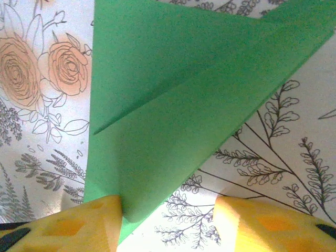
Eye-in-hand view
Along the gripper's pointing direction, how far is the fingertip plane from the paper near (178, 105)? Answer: 0.6cm
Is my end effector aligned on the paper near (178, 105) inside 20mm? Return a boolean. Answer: false
